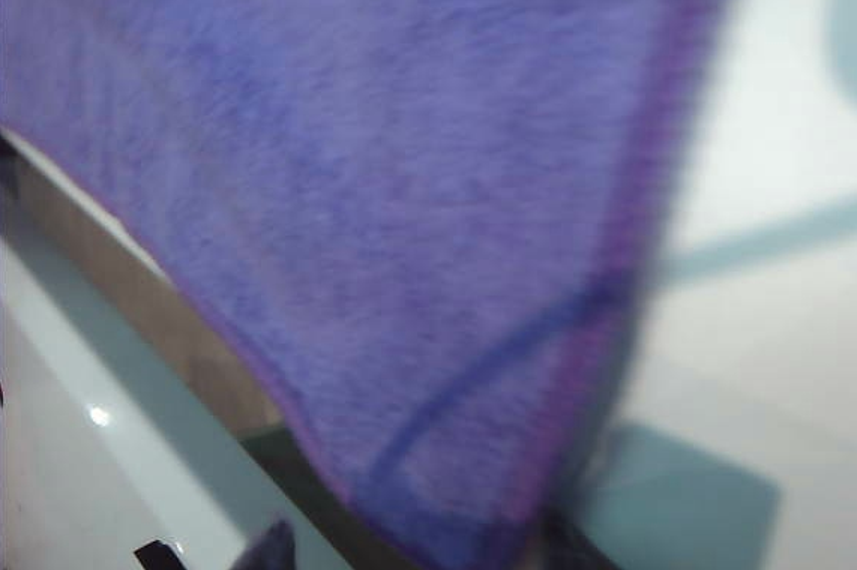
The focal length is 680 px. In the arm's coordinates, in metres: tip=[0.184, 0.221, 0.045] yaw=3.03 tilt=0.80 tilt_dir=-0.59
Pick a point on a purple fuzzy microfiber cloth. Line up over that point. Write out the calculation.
Purple fuzzy microfiber cloth: at (381, 125)
Spot straight below the gripper: (489, 484)
Offset right in the image: about -0.022 m
Offset up in the image: about 0.054 m
Image right, in the arm's axes = (cos(yaw), sin(yaw)) = (cos(3.03), sin(3.03)) = (-0.994, 0.111)
Image up, in the arm's axes = (-sin(yaw), cos(yaw)) = (-0.111, -0.994)
Move = offset right * image right + offset up * image up = -0.022 * (-0.994, 0.111) + 0.054 * (-0.111, -0.994) = (0.016, -0.056) m
Goal = tip + move = (0.184, 0.221) + (0.016, -0.056) = (0.200, 0.165) m
Length of the move = sqrt(0.016^2 + (-0.056)^2) = 0.058 m
Lined up already (within 0.02 m)? 0.058 >= 0.02, so no
